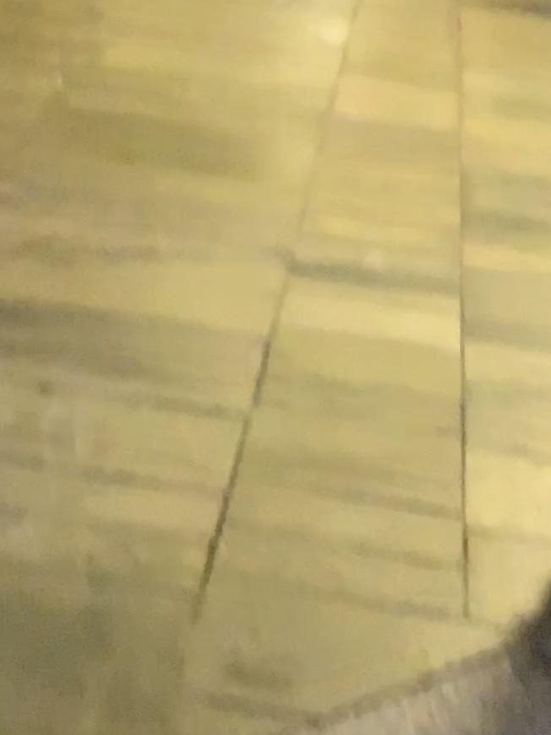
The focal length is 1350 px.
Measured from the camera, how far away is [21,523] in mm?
1612

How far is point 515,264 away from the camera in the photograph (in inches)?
99.0

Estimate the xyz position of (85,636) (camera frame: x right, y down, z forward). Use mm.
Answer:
(-206, 291, 1446)

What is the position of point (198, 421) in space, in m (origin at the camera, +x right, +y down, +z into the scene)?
(-0.11, 0.08, 1.87)

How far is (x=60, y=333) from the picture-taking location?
205 cm

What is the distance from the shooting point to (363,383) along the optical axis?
6.68 feet

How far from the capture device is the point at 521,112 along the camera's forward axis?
11.1ft

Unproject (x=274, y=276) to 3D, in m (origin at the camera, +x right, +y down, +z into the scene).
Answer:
(0.00, -0.16, 2.34)

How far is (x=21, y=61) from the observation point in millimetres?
3283

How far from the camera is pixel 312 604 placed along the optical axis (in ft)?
5.08

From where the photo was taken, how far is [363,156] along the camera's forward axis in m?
2.96

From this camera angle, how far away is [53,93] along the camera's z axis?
3.09 metres
